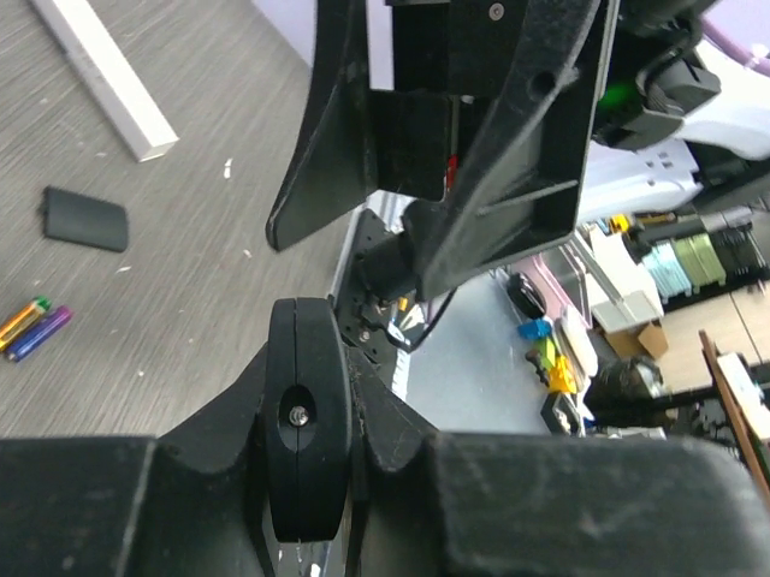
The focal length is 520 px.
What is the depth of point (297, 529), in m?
0.08
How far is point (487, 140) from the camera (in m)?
0.17
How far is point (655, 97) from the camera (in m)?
0.27
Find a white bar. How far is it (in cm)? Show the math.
Location: (96, 59)
Endpoints: (86, 84), (125, 59)
Size in pixels = √((125 − 86)² + (84 − 59)²) = 46 px
Physical size ≈ 3.7 cm
Distance from the camera = focal length × physical size / size in pixels = 520 × 3.7 / 46 = 41.8 cm
